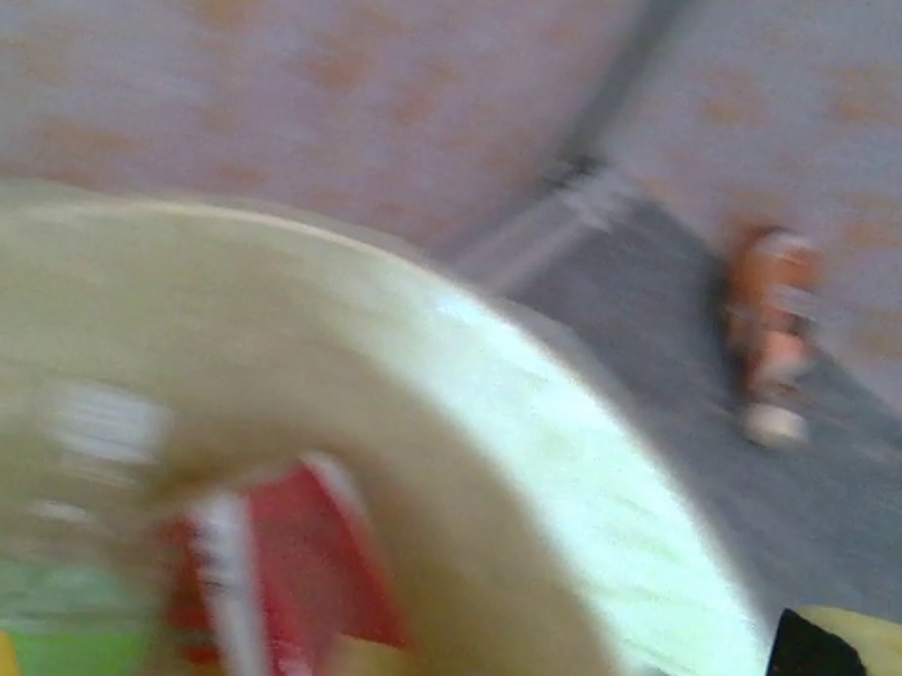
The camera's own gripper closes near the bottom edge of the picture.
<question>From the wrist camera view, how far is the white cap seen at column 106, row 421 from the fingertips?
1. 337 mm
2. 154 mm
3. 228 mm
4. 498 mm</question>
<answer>2. 154 mm</answer>
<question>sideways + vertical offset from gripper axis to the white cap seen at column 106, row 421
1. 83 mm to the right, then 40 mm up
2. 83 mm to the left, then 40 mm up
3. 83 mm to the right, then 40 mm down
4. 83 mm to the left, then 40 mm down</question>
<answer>4. 83 mm to the left, then 40 mm down</answer>
